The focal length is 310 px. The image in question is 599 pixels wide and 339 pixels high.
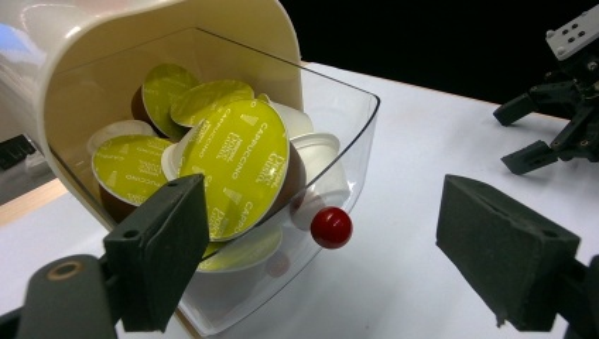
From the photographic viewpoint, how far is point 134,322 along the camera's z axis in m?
0.066

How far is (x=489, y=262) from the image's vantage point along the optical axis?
75 millimetres

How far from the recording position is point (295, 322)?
0.738 feet

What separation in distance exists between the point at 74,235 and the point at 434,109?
0.466m

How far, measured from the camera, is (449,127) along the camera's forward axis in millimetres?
391

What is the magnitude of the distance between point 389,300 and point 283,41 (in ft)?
0.642

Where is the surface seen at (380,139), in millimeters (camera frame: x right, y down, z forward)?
(102, -39, 387)

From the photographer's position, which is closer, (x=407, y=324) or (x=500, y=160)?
(x=407, y=324)

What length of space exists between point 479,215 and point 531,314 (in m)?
0.023

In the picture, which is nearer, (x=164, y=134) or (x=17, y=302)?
(x=164, y=134)

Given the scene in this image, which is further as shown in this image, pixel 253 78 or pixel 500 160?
pixel 500 160

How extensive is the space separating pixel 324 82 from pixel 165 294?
142 millimetres

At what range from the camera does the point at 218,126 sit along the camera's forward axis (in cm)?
12.9

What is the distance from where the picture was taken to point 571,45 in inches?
10.10

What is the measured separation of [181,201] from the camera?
7.9cm

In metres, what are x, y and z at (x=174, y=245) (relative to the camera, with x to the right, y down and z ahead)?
(-0.030, 0.018, 0.074)

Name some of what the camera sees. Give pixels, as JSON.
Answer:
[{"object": "drawer", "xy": [353, 133]}]

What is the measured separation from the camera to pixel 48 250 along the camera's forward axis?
30.7 cm
